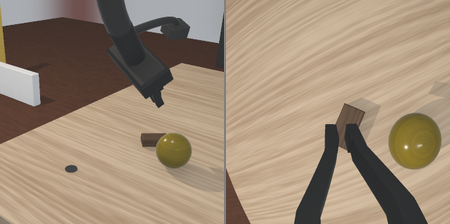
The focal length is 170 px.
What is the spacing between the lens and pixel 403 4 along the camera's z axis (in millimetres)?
239

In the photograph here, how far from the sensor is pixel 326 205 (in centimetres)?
23.9

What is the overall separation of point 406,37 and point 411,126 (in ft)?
0.490

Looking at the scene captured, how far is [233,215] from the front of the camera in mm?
1046

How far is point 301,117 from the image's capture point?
0.254 m

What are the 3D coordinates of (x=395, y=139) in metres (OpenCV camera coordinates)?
(0.066, 0.030, 0.180)

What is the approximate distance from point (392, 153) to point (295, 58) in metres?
0.204

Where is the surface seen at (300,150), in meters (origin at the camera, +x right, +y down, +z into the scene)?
(-0.057, 0.061, 0.251)

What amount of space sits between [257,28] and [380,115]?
28.0cm

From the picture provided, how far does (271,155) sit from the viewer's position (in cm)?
25.8

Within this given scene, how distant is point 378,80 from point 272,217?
29.6 centimetres

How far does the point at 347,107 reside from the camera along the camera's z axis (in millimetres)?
225

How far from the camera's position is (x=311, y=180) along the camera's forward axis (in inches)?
3.48

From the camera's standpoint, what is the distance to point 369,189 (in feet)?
0.760

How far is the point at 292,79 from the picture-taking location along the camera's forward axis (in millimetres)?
260

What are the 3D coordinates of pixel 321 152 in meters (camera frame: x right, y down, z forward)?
(-0.023, 0.060, 0.246)
